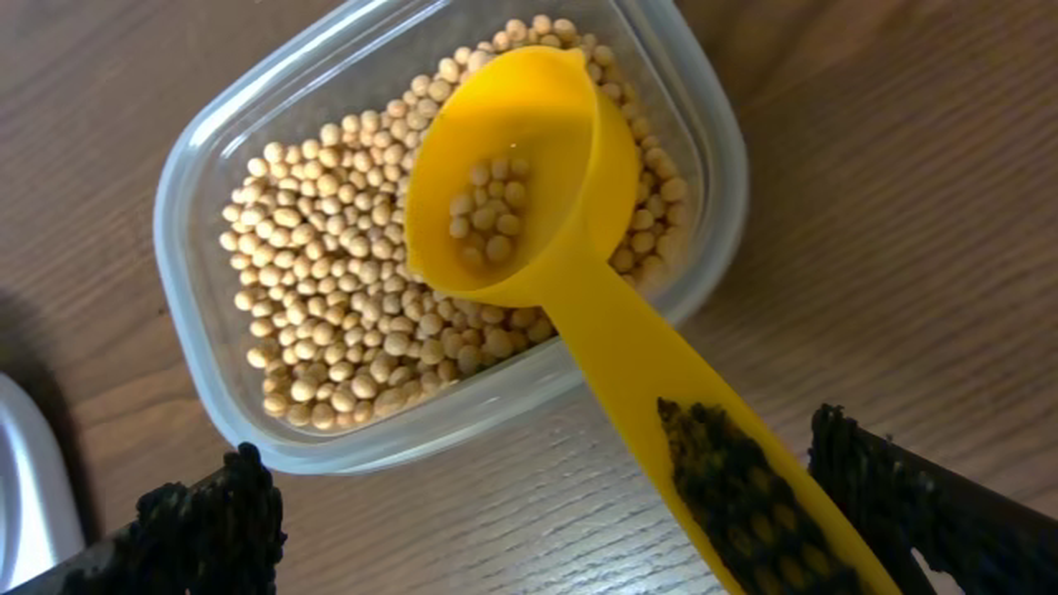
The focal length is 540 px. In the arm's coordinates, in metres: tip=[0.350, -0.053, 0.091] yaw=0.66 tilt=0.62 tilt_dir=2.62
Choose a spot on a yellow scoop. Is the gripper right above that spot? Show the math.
Yellow scoop: pixel (531, 109)
Going straight down, the gripper lands at: (599, 431)
Gap right in the picture ≈ -0.009 m
Gap up in the picture ≈ 0.092 m
Picture right, in the arm's axes = (cos(yaw), sin(yaw)) = (cos(0.66), sin(0.66)) = (0.790, 0.613)
Picture up, in the arm's axes = (-sin(yaw), cos(yaw)) = (-0.613, 0.790)
Move = gap right × picture right + gap up × picture up = -0.009 × (0.790, 0.613) + 0.092 × (-0.613, 0.790) = (-0.064, 0.067) m
New position = tip + move = (0.350, -0.053) + (-0.064, 0.067) = (0.286, 0.014) m
Distance to move = √((-0.064)² + 0.067²) = 0.093 m
Lined up (within 0.02 m)? 0.093 ≥ 0.02, so no
